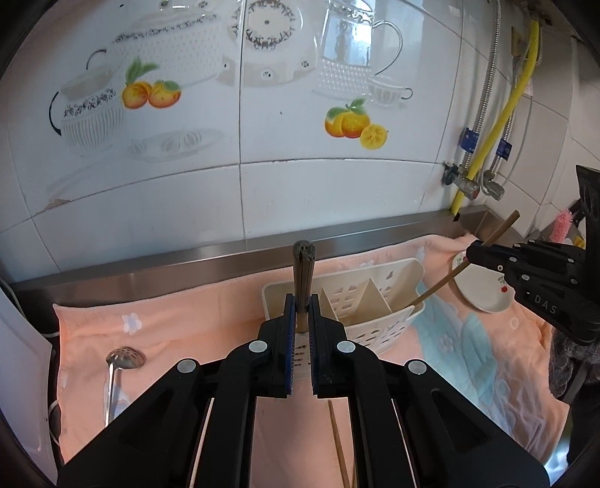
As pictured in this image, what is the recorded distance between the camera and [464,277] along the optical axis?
16.80 inches

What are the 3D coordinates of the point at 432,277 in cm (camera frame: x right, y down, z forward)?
(27.9, 7.5, 43.6)

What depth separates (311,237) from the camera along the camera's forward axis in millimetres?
332

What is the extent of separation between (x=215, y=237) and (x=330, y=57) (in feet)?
0.872

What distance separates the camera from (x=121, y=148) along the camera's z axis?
6.82 inches

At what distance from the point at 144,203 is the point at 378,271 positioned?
11.49 inches

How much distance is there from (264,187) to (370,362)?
0.243 metres

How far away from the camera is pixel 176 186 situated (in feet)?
0.752

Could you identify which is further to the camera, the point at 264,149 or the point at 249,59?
the point at 264,149

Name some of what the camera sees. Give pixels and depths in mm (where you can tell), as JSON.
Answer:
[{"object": "loose chopstick", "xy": [339, 447]}, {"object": "pink towel", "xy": [188, 319], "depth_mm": 292}, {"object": "steel ledge", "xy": [188, 259], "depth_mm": 275}, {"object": "slotted metal spoon", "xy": [124, 359], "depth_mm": 218}, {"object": "wooden chopstick", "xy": [303, 278]}, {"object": "cream plastic utensil holder", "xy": [379, 297], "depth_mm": 259}]

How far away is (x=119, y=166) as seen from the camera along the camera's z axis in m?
0.183

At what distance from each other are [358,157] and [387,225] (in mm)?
139

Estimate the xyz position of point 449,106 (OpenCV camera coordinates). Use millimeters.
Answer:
(243, -226, 274)

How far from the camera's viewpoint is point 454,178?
36.2 centimetres

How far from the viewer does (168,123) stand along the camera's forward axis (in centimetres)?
18.2

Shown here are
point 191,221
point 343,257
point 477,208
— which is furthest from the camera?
point 477,208

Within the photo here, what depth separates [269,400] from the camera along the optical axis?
246 mm

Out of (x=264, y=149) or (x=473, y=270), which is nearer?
(x=264, y=149)
